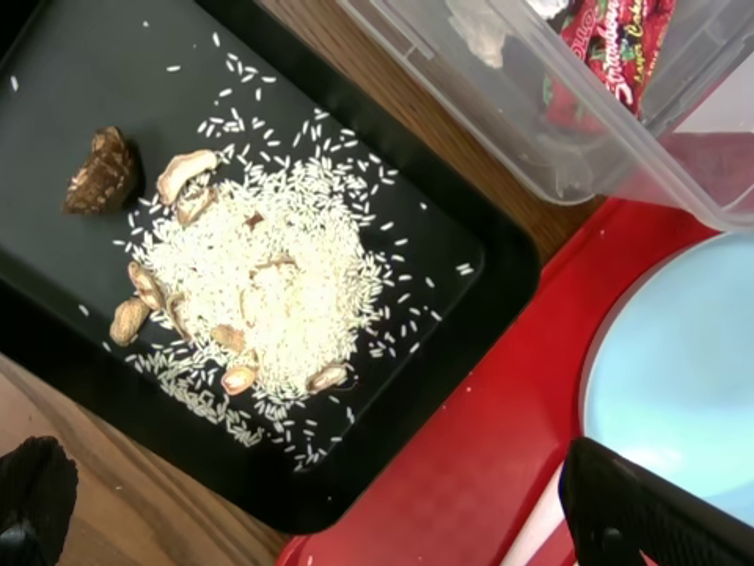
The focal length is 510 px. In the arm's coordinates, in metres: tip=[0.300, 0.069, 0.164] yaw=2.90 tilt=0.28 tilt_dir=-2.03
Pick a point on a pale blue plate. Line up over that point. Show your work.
Pale blue plate: at (702, 384)
Spot straight below the gripper: (295, 292)
Offset right in the picture ≈ 0.233 m
Offset up in the picture ≈ -0.056 m
Picture right, in the arm's axes = (cos(yaw), sin(yaw)) = (cos(2.90), sin(2.90)) = (-0.971, 0.239)
Picture up, in the arm's axes = (-sin(yaw), cos(yaw)) = (-0.239, -0.971)
Move = offset right × picture right + offset up × picture up = 0.233 × (-0.971, 0.239) + (-0.056) × (-0.239, -0.971) = (-0.213, 0.110) m
Target = tip + move = (0.300, 0.069) + (-0.213, 0.110) = (0.087, 0.179) m
Length of the move = √((-0.213)² + 0.110²) = 0.240 m
Lined up already (within 0.02 m)? 0.240 ≥ 0.02, so no
